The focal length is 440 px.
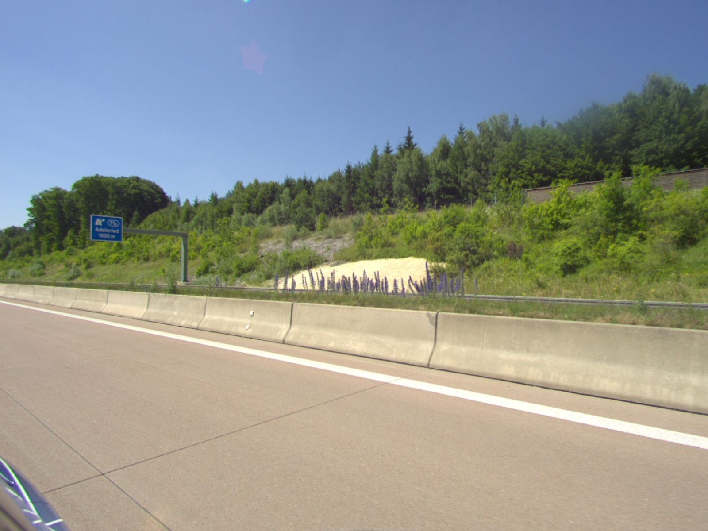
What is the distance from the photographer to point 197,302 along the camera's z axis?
11.8 metres

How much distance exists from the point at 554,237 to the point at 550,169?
2619cm

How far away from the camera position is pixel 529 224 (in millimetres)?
40568

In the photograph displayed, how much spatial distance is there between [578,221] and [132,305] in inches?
1198

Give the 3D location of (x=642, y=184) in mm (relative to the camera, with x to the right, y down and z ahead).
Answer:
(23580, -6427, 35309)

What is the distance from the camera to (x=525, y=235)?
3728cm

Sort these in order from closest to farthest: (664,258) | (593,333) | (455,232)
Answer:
(593,333), (664,258), (455,232)

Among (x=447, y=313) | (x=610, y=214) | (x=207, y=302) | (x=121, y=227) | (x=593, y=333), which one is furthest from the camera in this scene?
(x=121, y=227)

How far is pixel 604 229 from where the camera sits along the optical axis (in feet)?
101

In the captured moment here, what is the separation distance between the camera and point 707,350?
4454 mm

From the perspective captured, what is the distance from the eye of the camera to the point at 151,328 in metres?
11.9

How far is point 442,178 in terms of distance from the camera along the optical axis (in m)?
68.7

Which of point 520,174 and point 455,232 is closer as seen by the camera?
point 455,232

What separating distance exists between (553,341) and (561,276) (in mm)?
25824

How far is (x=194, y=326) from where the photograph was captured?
1139cm

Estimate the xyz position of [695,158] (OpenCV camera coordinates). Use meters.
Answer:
(38.51, -11.76, 48.47)

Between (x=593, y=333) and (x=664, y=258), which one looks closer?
(x=593, y=333)

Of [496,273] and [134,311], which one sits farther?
[496,273]

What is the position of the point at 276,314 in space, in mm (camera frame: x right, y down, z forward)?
(-1621, 1010, 9379)

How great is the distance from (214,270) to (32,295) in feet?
130

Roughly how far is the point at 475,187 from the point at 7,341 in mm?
63318

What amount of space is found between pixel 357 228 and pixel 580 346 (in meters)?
51.1

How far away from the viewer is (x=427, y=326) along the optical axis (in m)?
6.79
